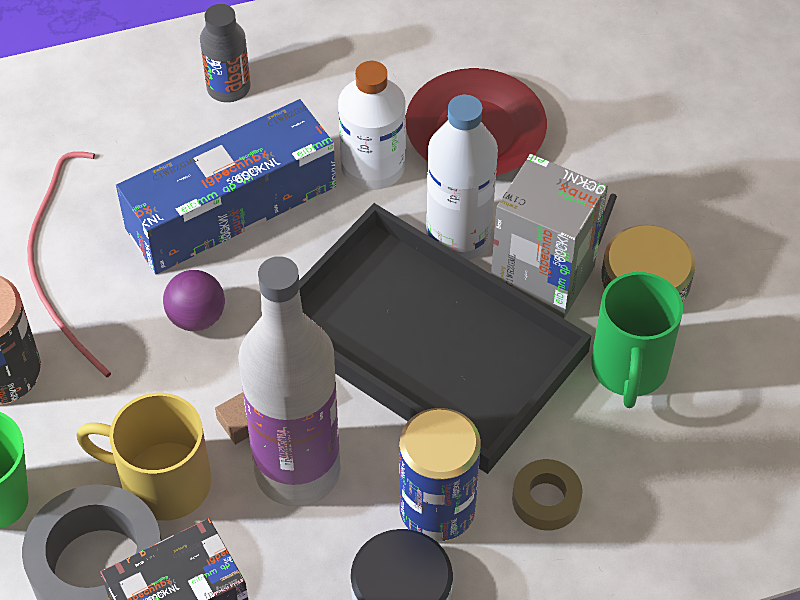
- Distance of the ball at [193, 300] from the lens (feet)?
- approx. 5.2 feet
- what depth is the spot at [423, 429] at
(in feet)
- approx. 4.7 feet
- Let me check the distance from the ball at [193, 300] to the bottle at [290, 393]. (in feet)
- approx. 0.8 feet
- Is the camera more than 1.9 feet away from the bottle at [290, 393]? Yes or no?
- yes
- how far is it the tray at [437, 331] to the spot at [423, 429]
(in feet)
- approx. 0.7 feet
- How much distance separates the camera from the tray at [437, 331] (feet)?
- approx. 5.3 feet
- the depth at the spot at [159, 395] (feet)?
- approx. 4.9 feet
